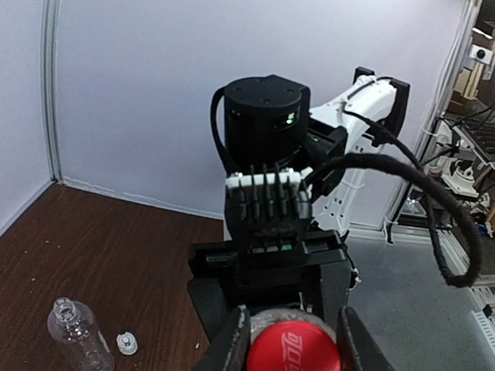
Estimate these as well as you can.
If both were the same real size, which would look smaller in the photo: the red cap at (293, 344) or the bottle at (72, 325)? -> the bottle
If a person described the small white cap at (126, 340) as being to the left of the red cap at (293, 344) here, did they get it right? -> yes
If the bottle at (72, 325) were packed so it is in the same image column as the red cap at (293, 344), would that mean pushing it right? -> yes
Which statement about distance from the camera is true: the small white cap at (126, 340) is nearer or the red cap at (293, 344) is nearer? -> the red cap is nearer
